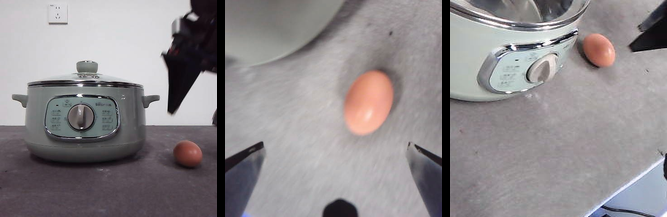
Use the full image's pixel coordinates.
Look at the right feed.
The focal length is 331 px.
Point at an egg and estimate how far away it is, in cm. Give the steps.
Location: (599, 49)
Edge pixels: (591, 34), (607, 66)
Size in the image = √((607 - 591)² + (66 - 34)²) = 36 px
True size ≈ 5.6 cm
Depth = focal length × true size / size in the image = 331 × 5.6 / 36 = 51.5 cm
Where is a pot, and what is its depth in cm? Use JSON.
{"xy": [456, 56], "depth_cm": 29.9}
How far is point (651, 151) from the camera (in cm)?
46.9
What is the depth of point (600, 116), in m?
0.466
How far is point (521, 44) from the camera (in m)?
0.301
